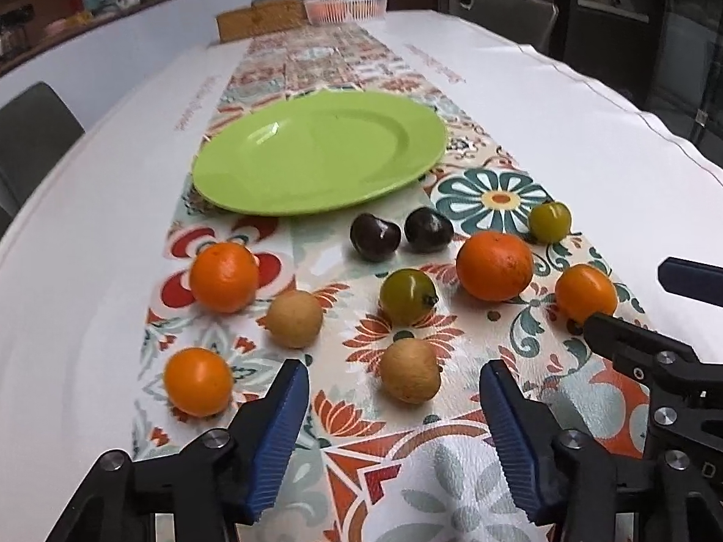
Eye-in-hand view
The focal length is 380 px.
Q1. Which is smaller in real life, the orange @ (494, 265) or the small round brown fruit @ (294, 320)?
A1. the small round brown fruit

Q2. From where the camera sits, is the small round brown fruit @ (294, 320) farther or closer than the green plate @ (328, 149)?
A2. closer

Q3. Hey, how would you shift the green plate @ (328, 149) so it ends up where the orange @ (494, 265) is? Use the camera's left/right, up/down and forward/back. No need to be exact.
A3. 11 centimetres right, then 10 centimetres down, then 14 centimetres back

